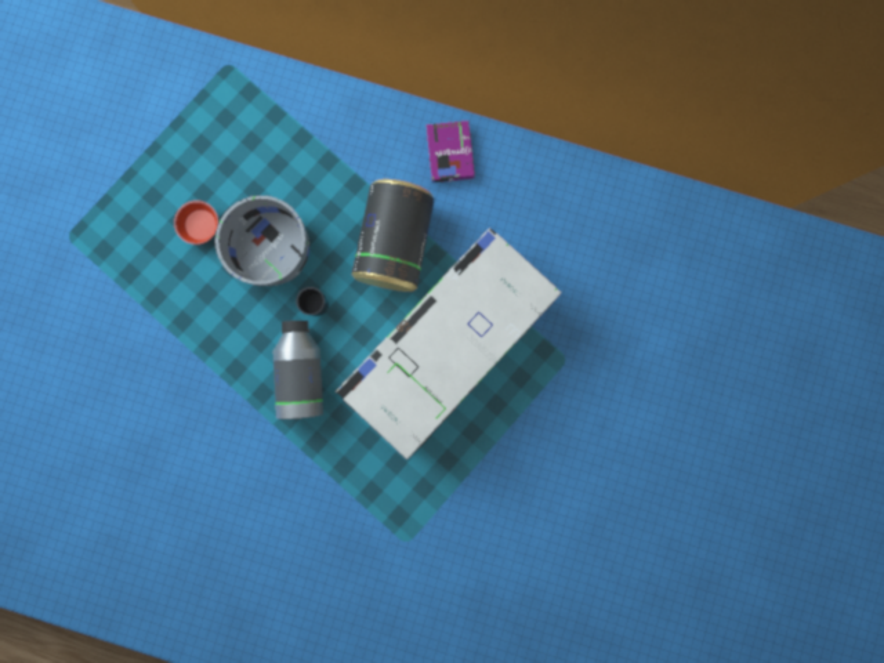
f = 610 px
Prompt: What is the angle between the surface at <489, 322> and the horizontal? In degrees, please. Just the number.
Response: 0

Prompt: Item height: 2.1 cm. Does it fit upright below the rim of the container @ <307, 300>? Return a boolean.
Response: True

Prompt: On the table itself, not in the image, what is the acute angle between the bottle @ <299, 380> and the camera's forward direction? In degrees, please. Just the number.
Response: 3

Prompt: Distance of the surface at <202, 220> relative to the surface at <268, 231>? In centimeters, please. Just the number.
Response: 7.9

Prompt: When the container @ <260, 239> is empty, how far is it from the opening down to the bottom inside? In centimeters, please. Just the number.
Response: 4.3

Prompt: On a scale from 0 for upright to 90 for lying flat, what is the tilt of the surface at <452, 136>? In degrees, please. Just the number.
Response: 90

